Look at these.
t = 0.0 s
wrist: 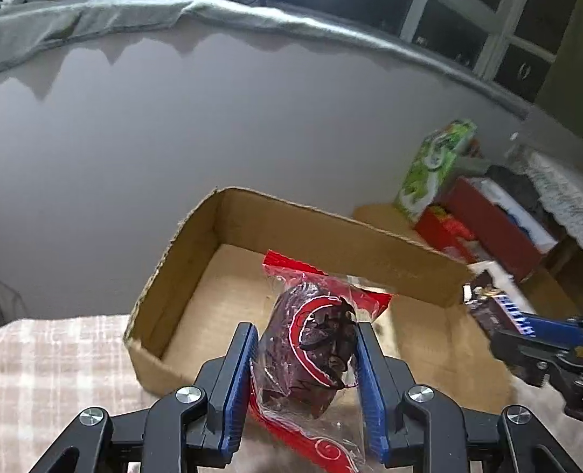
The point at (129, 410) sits 17.8 cm from the camera.
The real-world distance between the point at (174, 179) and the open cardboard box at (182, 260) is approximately 42.6 cm.
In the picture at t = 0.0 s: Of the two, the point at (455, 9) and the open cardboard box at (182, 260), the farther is the point at (455, 9).
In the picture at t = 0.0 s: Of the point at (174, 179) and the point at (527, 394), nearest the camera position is the point at (527, 394).
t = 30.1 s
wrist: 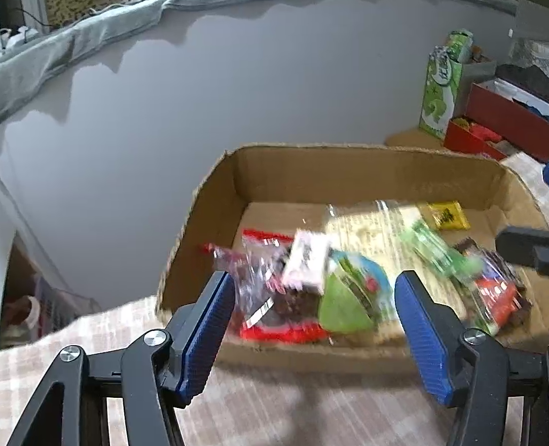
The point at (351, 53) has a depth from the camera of 59.5 cm.
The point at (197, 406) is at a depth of 17.8 cm.
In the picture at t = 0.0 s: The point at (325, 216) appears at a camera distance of 28.1 cm.
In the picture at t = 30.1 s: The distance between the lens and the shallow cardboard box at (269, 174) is 27.8 cm.
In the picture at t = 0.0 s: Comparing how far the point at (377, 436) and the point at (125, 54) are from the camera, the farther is the point at (125, 54).
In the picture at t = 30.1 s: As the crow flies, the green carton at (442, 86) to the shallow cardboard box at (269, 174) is 68.9 cm.
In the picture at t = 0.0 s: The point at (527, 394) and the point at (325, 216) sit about 28.3 cm from each other.
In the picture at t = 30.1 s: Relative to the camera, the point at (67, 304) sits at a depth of 68.9 cm.
